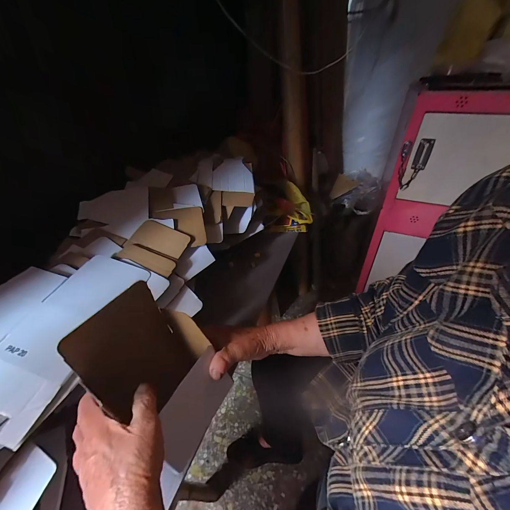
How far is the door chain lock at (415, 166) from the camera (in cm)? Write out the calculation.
Edges: (422, 138), (405, 189)
Actual size ≈ 16.8 cm
Size in pixels = √((422 − 405)² + (189 − 138)²) = 54 px
Focal length ≈ 240 px
Depth = focal length × actual size ÷ size in pixels = 240 × 16.8 ÷ 54 = 74.7 cm
